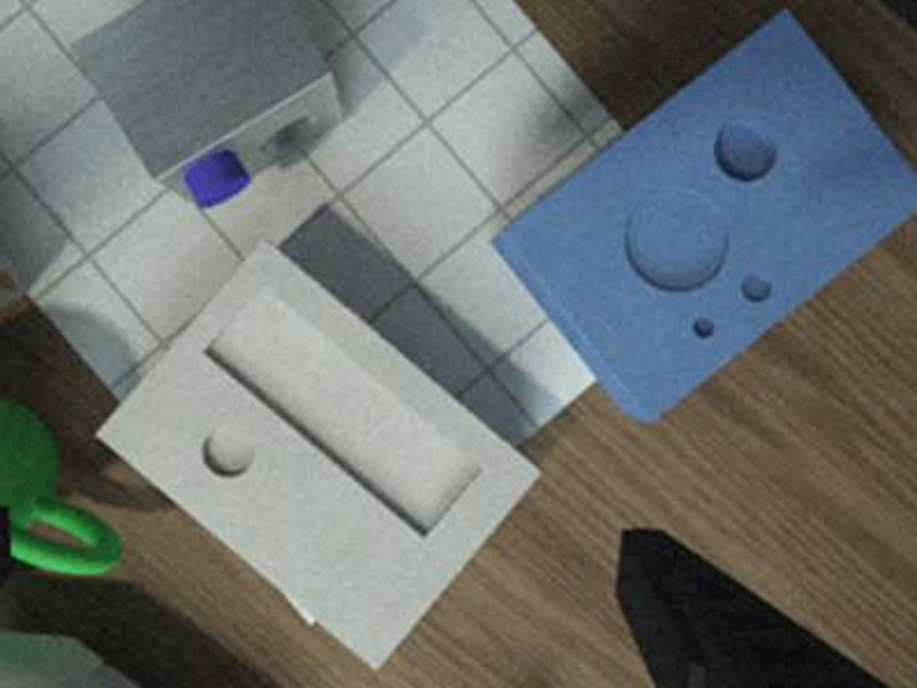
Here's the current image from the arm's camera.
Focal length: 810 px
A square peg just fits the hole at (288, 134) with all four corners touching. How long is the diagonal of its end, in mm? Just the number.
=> 25
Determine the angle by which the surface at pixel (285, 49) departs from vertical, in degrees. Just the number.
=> 90
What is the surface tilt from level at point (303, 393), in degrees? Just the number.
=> 0
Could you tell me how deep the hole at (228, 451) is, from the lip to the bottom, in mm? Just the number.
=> 4
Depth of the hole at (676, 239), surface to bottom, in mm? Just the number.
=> 4
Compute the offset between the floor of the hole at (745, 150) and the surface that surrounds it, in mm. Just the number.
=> 10
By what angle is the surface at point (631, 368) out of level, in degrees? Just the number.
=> 0
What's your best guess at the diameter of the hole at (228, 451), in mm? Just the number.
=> 20
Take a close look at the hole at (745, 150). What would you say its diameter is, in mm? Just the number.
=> 25
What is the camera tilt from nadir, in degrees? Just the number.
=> 4
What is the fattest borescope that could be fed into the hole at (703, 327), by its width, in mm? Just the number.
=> 8
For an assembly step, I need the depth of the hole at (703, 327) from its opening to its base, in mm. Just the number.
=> 6
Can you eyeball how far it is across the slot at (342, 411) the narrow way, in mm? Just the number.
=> 35
